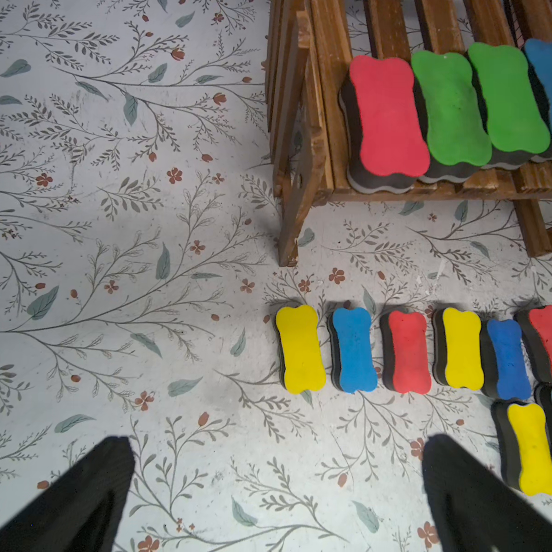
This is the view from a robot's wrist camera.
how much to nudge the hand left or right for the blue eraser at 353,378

7.3cm to the right

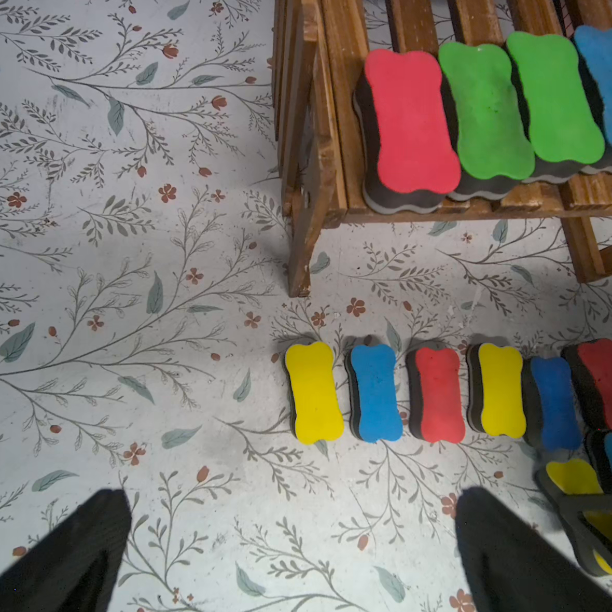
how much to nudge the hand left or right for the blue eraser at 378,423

7.2cm to the right

